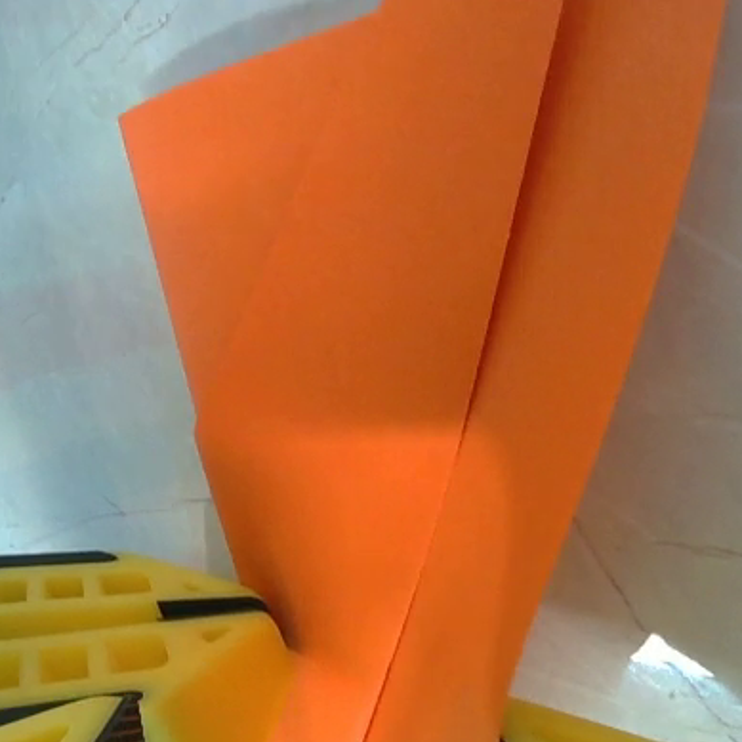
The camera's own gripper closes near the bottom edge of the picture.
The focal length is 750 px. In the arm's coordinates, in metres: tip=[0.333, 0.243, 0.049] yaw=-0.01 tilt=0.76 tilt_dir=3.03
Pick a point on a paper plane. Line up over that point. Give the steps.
Paper plane: at (447, 277)
Going straight down, the gripper lands at: (453, 611)
Gap right in the picture ≈ -0.005 m
Gap up in the picture ≈ 0.051 m
Picture right, in the arm's axes = (cos(yaw), sin(yaw)) = (cos(-0.01), sin(-0.01)) = (1.000, -0.010)
Picture up, in the arm's axes = (-sin(yaw), cos(yaw)) = (0.010, 1.000)
Move = gap right × picture right + gap up × picture up = -0.005 × (1.000, -0.010) + 0.051 × (0.010, 1.000) = (-0.004, 0.051) m
New position = tip + move = (0.333, 0.243) + (-0.004, 0.051) = (0.329, 0.294) m
Distance to move = √((-0.004)² + 0.051²) = 0.051 m
Lined up before moving (within 0.02 m)? 0.051 ≥ 0.02, so no
